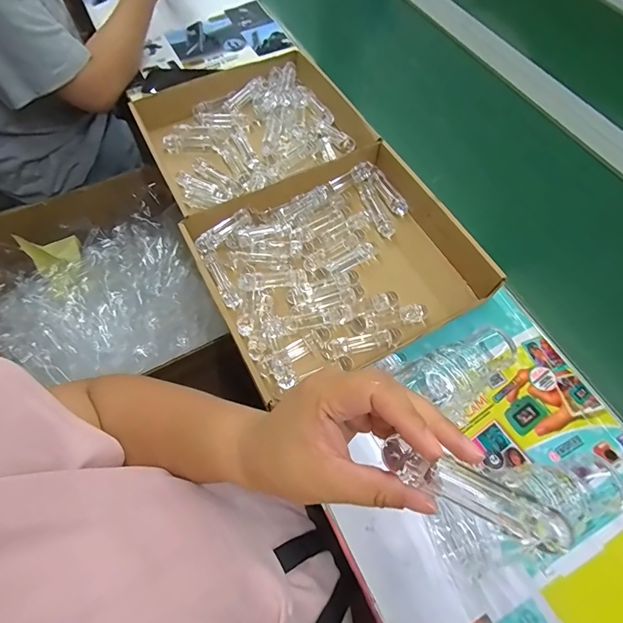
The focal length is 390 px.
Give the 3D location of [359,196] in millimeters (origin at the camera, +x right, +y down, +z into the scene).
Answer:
(71, -169, 571)

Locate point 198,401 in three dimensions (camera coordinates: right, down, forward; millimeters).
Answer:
(-89, 71, 305)

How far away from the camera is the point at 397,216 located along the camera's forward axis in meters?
0.556

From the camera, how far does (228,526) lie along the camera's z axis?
0.882 ft

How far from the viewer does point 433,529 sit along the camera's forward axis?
38.5cm

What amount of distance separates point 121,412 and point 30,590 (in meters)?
0.147

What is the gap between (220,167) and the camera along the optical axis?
2.055 feet

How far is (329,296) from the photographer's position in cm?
49.1

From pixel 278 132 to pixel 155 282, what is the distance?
0.326 m

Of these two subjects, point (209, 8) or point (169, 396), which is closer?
point (169, 396)

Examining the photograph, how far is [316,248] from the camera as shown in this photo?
0.524 m

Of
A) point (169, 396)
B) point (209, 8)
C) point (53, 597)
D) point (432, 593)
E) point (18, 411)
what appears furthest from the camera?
point (209, 8)

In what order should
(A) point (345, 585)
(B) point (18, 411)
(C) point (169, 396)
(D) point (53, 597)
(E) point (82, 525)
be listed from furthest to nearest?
(A) point (345, 585), (C) point (169, 396), (B) point (18, 411), (E) point (82, 525), (D) point (53, 597)

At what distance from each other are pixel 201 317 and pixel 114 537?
475 mm

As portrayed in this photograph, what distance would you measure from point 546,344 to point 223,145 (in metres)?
0.539

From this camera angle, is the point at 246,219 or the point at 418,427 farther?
the point at 246,219

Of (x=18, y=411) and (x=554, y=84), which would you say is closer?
(x=18, y=411)

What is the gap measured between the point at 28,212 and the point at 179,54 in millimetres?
416

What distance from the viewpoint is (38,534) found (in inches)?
7.49

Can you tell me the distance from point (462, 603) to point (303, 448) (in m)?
0.293

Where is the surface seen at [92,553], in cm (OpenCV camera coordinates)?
(-11.3, 12.5, 19.9)

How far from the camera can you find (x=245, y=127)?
0.648m

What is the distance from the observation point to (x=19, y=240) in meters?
0.690
